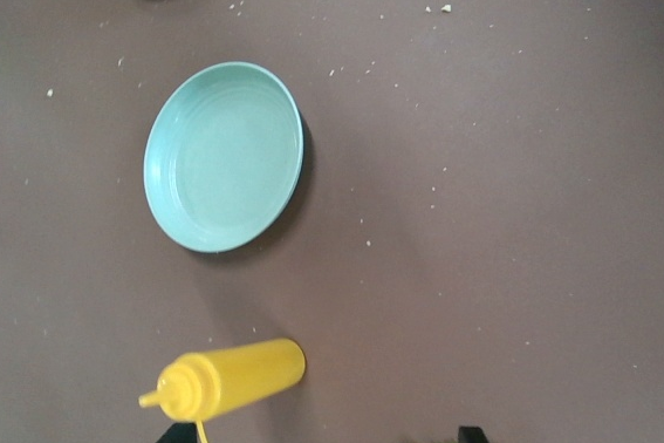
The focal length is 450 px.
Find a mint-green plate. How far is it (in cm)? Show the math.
Pixel: (224, 152)
Edges: (223, 63), (223, 250)
Apparent size = 250 - 63 = 187 px
Physical size: about 19.7 cm
Depth = focal length * physical size / apparent size = 450 * 19.7 / 187 = 47.4 cm
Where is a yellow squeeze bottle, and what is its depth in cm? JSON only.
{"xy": [203, 386], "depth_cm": 30.7}
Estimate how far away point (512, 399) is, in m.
0.371
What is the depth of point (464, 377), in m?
0.386
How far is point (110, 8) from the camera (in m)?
0.579
